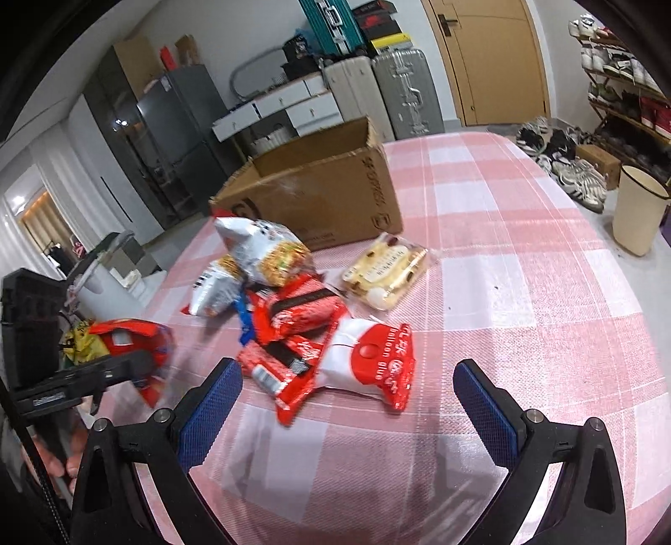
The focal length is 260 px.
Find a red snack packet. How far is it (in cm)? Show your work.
Pixel: (304, 305)
Edge pixels: (252, 320), (335, 292)
Span in the image = √((335 − 252)² + (320 − 292)²) = 88 px
True span ≈ 6.5 cm
Distance from the camera = focal length × true span ÷ span in the image = 260 × 6.5 ÷ 88 = 19.2 cm
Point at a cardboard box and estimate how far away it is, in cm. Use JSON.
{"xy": [325, 184], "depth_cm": 21.8}
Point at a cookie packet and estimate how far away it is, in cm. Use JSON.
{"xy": [388, 269], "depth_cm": 20.5}
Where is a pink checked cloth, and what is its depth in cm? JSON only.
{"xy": [527, 294], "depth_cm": 16.3}
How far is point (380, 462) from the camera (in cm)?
12.7
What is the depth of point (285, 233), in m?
0.20
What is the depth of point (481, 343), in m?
0.15
